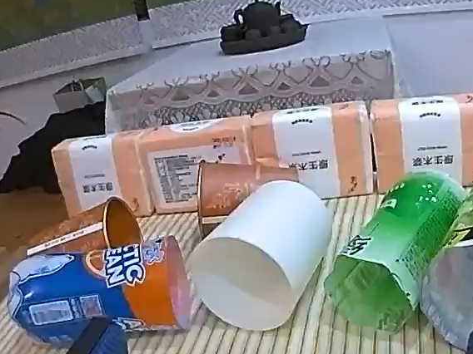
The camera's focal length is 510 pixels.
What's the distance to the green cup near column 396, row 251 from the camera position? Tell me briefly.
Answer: The green cup near column 396, row 251 lies at roughly 30.7 centimeters from the camera.
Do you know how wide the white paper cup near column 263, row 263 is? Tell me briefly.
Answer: In reality, the white paper cup near column 263, row 263 is 7.0 centimeters wide.
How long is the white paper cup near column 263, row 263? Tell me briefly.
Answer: The estimated length of the white paper cup near column 263, row 263 is 11.2 centimeters.
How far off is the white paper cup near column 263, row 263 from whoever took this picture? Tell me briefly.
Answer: The white paper cup near column 263, row 263 sits 31.3 centimeters from the camera.
